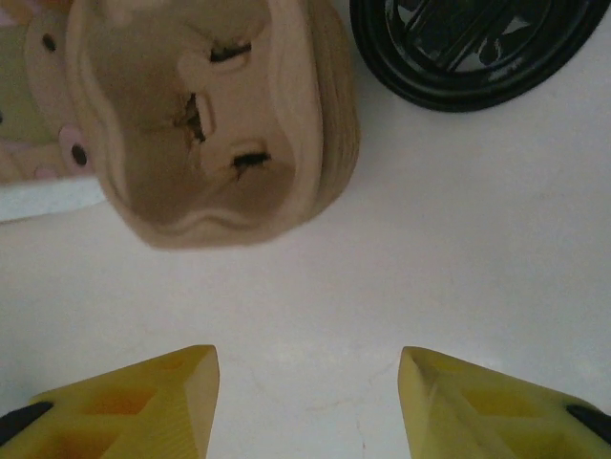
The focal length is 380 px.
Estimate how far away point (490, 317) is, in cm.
20.2
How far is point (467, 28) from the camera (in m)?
0.152
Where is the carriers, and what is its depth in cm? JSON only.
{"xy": [210, 115], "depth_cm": 17.3}
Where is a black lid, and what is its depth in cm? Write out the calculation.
Pixel: (468, 43)
Edge pixels: (361, 56), (573, 56)
Apparent size = 573 − 361 = 212 px
Real size ≈ 8.1 cm
Distance = focal length × real size / apparent size = 380 × 8.1 / 212 = 14.5 cm
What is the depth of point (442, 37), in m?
0.156
